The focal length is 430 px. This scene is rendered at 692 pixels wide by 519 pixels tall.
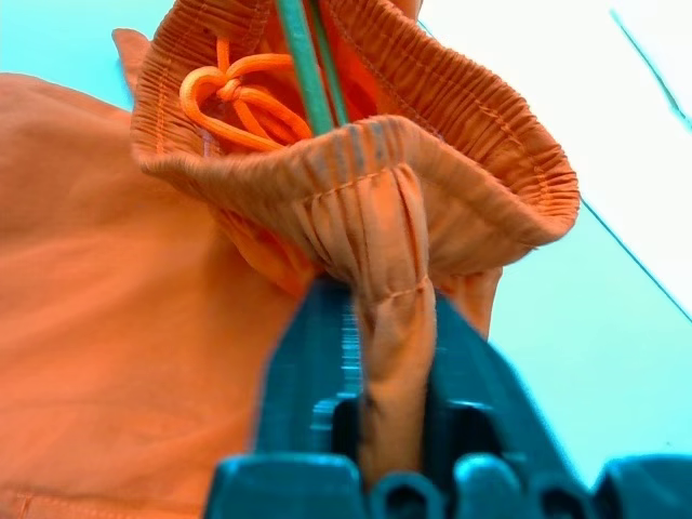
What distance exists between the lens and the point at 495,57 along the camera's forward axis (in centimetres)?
35.3

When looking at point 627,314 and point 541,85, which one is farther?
point 541,85

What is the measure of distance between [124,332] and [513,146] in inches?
5.80

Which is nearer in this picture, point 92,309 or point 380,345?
point 380,345

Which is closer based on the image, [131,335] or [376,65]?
[376,65]

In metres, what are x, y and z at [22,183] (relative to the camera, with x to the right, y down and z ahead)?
(-0.138, -0.032, 0.184)

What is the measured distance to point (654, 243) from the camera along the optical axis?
271 mm

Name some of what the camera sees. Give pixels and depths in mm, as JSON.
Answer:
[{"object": "knotted drawstring", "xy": [222, 92], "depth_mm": 120}, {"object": "waistband", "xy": [378, 216], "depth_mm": 64}]

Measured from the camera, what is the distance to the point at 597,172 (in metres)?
0.297

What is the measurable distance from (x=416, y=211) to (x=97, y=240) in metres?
0.164

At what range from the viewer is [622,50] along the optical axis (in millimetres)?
401

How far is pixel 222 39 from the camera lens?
12.1 centimetres

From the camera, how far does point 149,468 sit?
13.4 cm

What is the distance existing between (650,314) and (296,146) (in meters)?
0.260

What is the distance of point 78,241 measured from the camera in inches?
7.08

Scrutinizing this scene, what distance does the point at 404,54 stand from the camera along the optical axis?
0.111m

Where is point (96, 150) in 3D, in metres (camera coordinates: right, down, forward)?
(-0.114, -0.050, 0.200)

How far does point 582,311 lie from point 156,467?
0.218 meters
